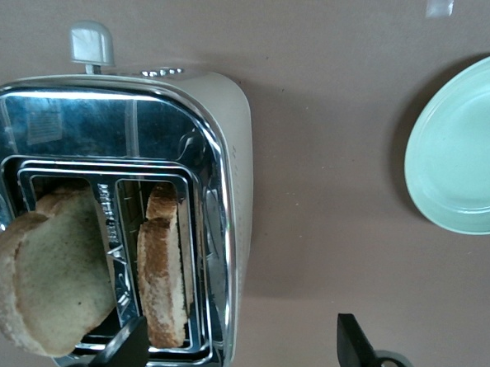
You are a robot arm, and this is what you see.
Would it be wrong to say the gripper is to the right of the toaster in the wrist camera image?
no
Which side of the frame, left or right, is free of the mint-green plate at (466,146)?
left
